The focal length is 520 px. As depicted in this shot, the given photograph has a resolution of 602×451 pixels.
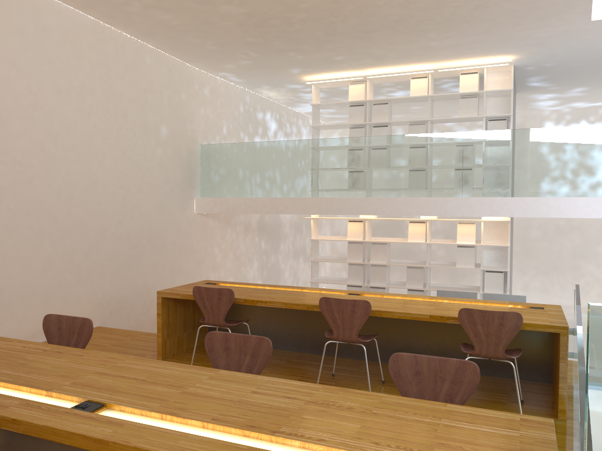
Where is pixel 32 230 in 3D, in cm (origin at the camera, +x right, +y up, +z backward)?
(-257, -5, -499)

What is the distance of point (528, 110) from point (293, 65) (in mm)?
5744

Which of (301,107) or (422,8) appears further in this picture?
(301,107)

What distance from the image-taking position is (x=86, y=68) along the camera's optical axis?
219 inches

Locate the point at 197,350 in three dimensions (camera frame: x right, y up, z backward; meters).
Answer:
(-0.96, -1.16, -4.85)

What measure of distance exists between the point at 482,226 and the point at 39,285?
5420 mm

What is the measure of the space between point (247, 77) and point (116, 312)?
3988 mm

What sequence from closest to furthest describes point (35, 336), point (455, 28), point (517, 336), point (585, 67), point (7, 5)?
point (517, 336), point (7, 5), point (35, 336), point (455, 28), point (585, 67)

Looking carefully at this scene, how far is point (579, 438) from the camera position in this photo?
131cm

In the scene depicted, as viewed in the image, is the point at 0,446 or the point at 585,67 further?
the point at 585,67

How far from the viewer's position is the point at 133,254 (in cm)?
629

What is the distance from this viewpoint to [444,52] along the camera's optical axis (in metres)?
6.59

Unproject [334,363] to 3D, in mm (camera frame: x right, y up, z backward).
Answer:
(261, -1084, -4101)

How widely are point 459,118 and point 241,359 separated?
5593 millimetres

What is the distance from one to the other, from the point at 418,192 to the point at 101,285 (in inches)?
151

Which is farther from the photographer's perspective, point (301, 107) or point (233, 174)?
point (301, 107)

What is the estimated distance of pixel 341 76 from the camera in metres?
7.81

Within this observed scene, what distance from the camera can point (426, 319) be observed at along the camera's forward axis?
11.8ft

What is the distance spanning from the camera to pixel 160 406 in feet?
6.32

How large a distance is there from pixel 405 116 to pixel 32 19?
7987 mm

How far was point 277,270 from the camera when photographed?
32.8 ft

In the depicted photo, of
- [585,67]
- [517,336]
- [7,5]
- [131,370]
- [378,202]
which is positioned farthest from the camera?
[585,67]

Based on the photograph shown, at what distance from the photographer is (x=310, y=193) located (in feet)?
22.5
